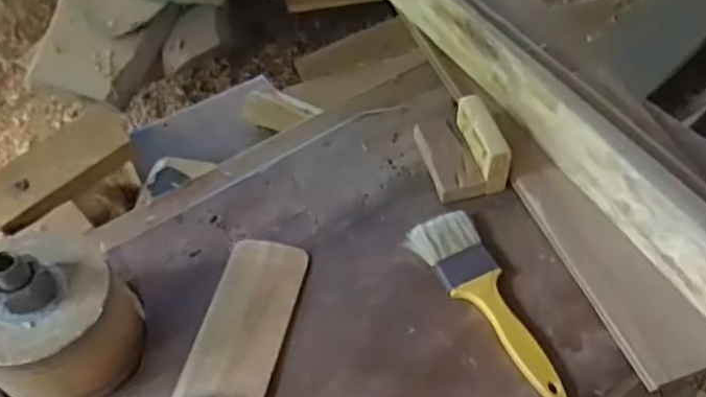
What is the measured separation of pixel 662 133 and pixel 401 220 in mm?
241

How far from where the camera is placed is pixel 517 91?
60.0cm

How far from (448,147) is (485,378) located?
0.211m

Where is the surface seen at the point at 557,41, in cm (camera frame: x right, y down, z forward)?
(21.2, -16.0, 69.6)

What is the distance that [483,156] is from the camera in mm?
553

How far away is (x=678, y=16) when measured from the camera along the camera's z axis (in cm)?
173.4

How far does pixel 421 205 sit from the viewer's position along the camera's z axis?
56.5 centimetres

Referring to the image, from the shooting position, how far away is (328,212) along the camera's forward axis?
569 millimetres

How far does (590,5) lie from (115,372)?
1.683 m

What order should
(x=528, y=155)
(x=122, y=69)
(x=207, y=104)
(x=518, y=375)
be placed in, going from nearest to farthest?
1. (x=518, y=375)
2. (x=528, y=155)
3. (x=207, y=104)
4. (x=122, y=69)

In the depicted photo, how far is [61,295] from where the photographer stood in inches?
17.33

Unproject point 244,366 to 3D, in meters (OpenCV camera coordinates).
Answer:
(-0.076, 0.121, 0.476)

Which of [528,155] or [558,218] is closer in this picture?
[558,218]

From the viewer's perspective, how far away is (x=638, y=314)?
0.470 metres

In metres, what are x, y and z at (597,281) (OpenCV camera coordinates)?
(0.185, 0.063, 0.489)

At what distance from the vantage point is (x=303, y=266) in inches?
20.79

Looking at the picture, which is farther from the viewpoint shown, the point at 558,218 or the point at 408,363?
the point at 558,218

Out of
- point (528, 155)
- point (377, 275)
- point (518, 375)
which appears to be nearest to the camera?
point (518, 375)

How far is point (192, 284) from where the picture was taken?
0.526 metres

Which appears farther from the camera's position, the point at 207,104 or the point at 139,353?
the point at 207,104

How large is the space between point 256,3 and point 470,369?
1.605m

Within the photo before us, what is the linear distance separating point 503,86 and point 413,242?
180 mm

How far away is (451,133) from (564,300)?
180 mm
